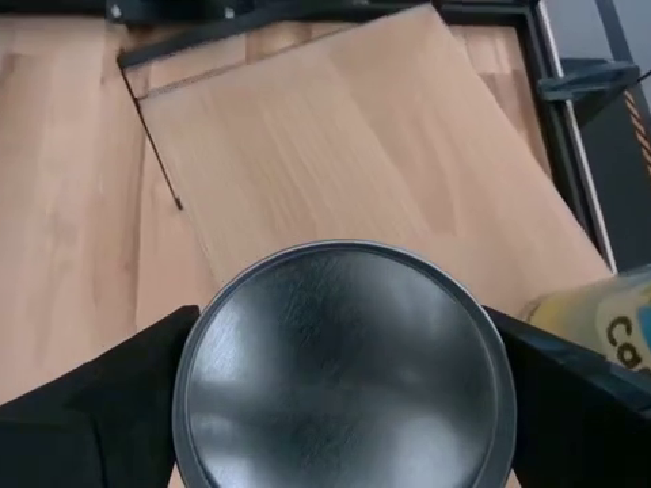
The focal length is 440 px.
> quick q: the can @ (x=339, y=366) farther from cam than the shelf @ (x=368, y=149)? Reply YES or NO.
NO.
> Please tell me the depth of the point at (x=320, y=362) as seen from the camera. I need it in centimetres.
The depth is 8.4 centimetres.
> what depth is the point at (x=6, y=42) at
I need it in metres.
The depth is 0.404 metres.
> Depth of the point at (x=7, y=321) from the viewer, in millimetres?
Somewhere near 330 millimetres.
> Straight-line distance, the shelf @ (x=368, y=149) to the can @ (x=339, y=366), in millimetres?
Roughly 186 millimetres in a straight line.
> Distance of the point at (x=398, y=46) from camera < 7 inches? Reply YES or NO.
NO.
